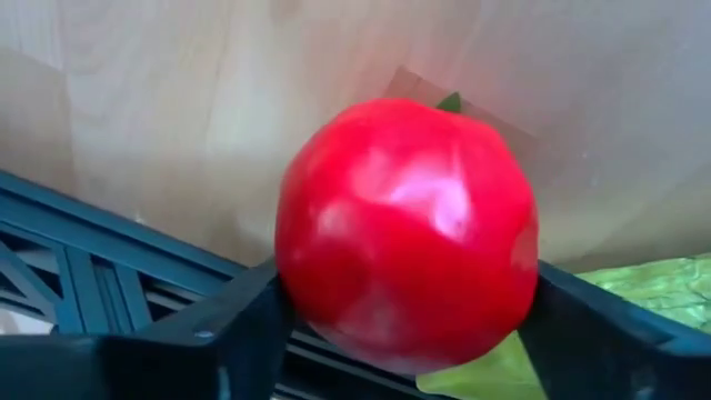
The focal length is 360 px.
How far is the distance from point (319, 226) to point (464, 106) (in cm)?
7.1

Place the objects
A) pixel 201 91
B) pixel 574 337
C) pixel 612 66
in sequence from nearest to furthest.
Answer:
pixel 574 337 < pixel 612 66 < pixel 201 91

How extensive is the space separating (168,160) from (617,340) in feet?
0.519

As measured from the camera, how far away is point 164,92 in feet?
0.429

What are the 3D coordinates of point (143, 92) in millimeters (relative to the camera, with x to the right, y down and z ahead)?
(-79, -41, 131)

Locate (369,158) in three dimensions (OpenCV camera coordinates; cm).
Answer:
(0.2, -0.9, 7.4)

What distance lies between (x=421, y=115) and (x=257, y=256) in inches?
5.16

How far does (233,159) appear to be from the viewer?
146mm

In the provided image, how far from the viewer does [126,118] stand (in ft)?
0.458

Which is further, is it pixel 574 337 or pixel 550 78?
pixel 550 78

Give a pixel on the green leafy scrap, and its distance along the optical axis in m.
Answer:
[657,283], 0.108 m

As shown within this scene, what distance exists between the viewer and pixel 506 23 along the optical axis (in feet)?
0.332

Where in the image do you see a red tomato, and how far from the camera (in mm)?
[407, 228], 72 mm

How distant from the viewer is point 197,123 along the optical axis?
137 millimetres

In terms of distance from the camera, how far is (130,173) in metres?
0.157

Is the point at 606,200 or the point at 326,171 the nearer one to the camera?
the point at 326,171

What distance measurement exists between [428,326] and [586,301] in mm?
31

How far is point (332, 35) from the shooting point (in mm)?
110

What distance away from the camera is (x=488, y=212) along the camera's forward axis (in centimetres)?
7.3
